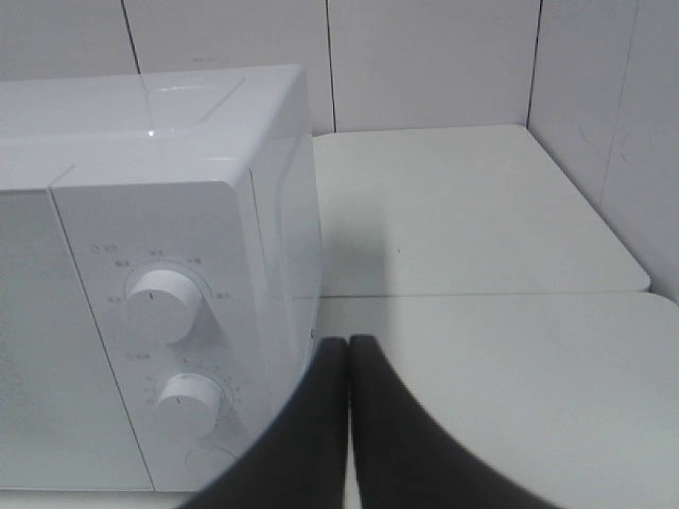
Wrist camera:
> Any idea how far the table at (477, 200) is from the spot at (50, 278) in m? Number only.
0.613
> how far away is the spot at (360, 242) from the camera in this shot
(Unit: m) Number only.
0.687
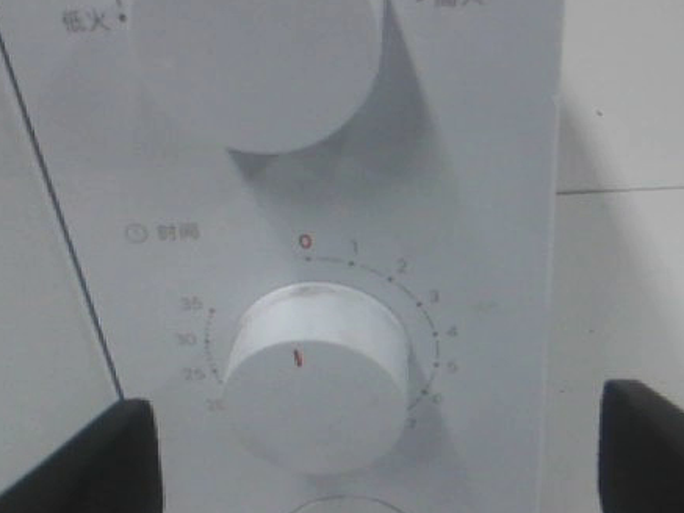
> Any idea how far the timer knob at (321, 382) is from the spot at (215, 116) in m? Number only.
0.054
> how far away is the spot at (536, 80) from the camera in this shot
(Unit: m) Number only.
0.127
